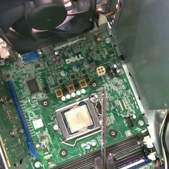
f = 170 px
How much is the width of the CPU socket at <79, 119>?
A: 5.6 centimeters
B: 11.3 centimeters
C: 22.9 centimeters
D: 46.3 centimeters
A: 5.6 centimeters
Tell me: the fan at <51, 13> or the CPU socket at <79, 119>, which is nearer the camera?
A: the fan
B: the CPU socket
A: the fan
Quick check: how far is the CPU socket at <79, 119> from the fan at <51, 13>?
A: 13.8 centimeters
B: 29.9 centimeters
A: 13.8 centimeters
